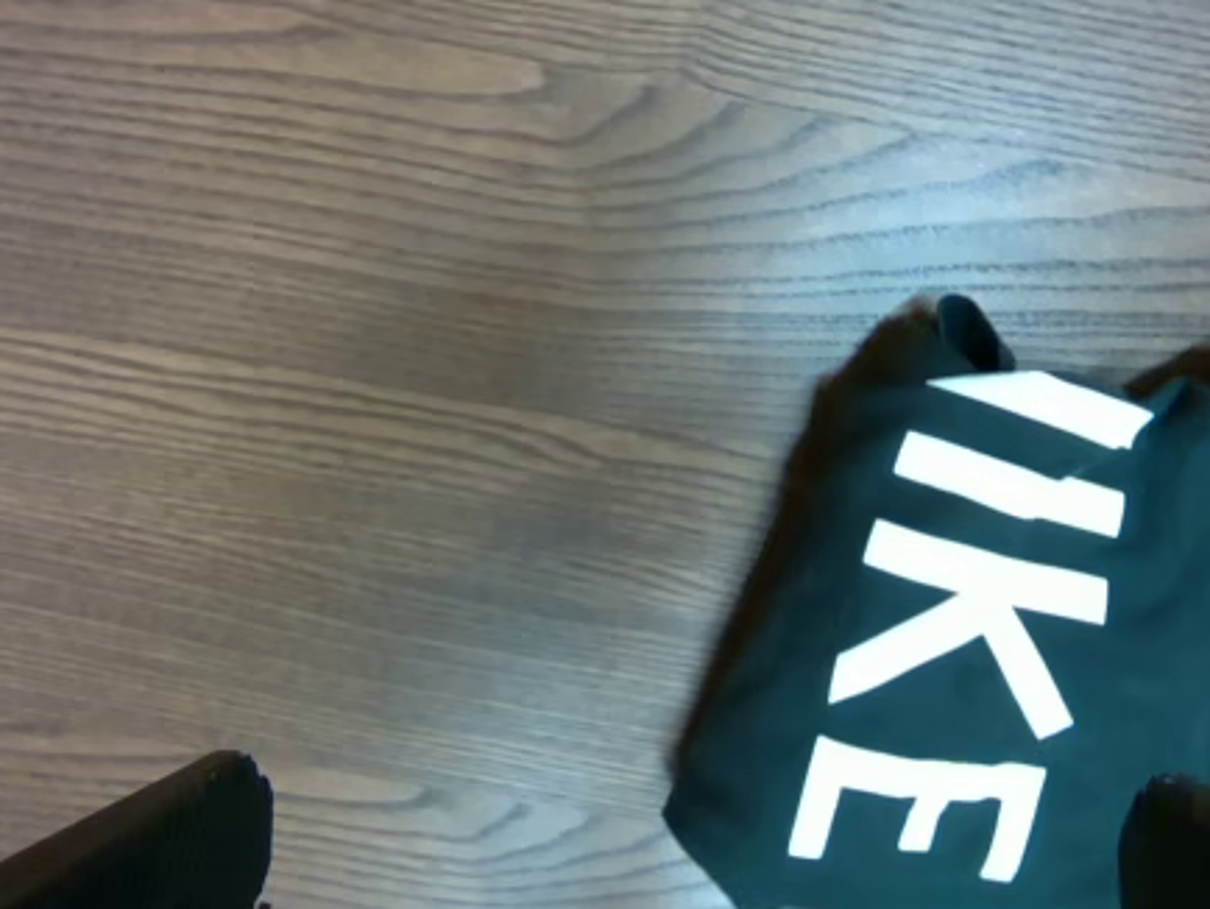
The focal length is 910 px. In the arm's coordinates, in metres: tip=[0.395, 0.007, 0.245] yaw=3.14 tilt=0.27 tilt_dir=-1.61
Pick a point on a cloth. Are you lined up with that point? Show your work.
Cloth: pixel (1049, 620)
Going straight down, the gripper lands at: (693, 449)
Gap right in the image ≈ 0.119 m
Gap up in the image ≈ -0.049 m
Image right, in the arm's axes = (cos(yaw), sin(yaw)) = (cos(3.14), sin(3.14)) = (-1.000, 0.002)
Image up, in the arm's axes = (-sin(yaw), cos(yaw)) = (-0.002, -1.000)
Move = gap right × image right + gap up × image up = 0.119 × (-1.000, 0.002) + (-0.049) × (-0.002, -1.000) = (-0.119, 0.049) m
Target = tip + move = (0.395, 0.007) + (-0.119, 0.049) = (0.276, 0.056) m
Length of the move = √((-0.119)² + 0.049²) = 0.129 m
Lined up (within 0.02 m)? 0.129 ≥ 0.02, so no
